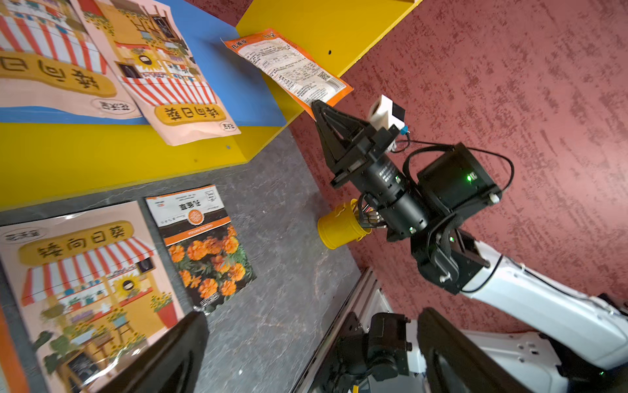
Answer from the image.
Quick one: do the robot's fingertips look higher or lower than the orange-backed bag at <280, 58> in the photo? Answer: Lower
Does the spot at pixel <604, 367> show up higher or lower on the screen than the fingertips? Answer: Lower
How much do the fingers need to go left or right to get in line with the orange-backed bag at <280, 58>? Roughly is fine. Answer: Left 5 cm
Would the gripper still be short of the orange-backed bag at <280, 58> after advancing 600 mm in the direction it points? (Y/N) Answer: N
